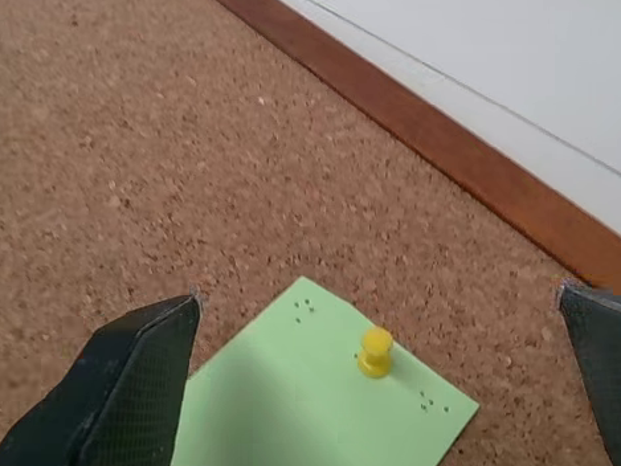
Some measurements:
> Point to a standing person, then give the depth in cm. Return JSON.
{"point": null, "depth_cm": null}
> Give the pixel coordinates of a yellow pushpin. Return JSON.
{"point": [374, 350]}
